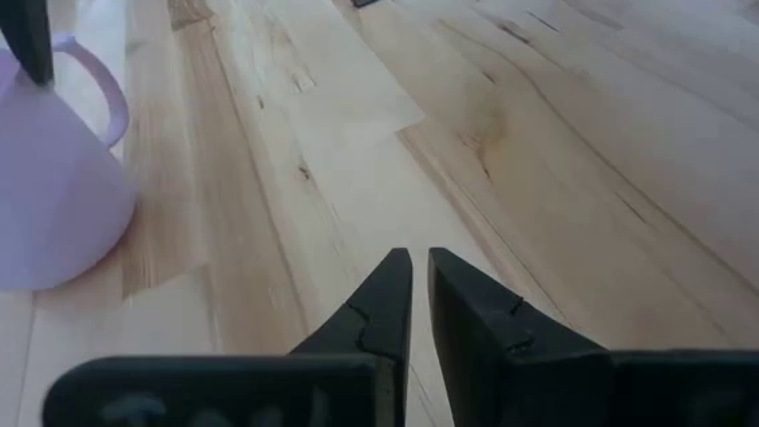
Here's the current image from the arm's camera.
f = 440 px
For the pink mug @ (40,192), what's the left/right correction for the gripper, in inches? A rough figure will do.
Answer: Taken left-right from the claw, the pink mug @ (40,192) is located 6 in left.
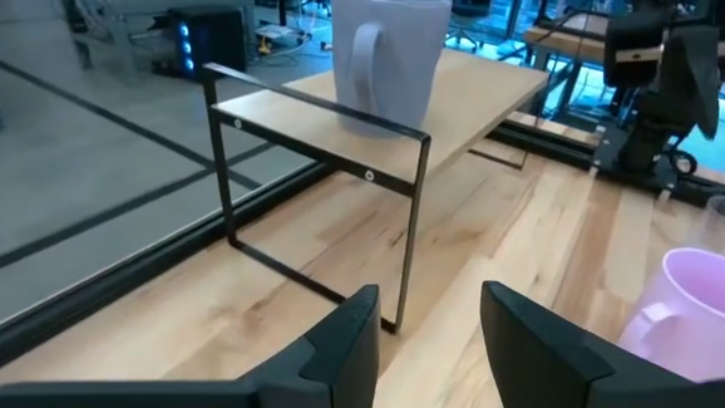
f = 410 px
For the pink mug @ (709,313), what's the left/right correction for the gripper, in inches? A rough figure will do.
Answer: Taken left-right from the claw, the pink mug @ (709,313) is located 9 in right.
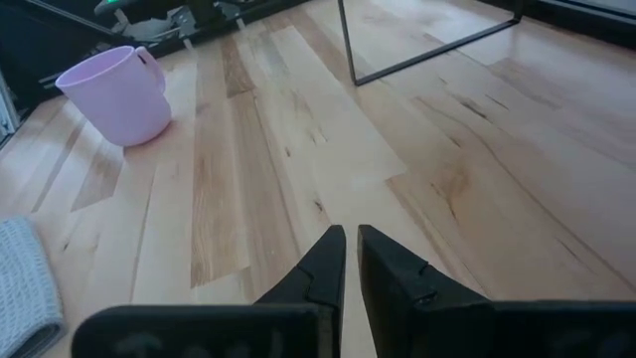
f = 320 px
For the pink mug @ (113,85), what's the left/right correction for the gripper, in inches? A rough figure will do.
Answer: Taken left-right from the claw, the pink mug @ (113,85) is located 9 in left.
